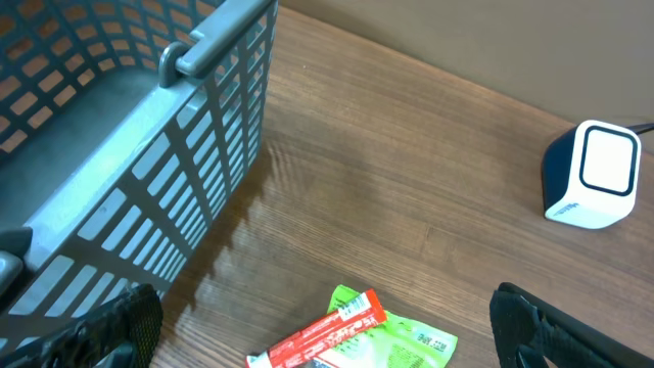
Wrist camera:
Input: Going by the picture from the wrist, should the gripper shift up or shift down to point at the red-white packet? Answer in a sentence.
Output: It has to go down to point at the red-white packet.
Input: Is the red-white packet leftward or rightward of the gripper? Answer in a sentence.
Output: That's right.
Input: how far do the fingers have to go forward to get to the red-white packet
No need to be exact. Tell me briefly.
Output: Around 173 mm forward.
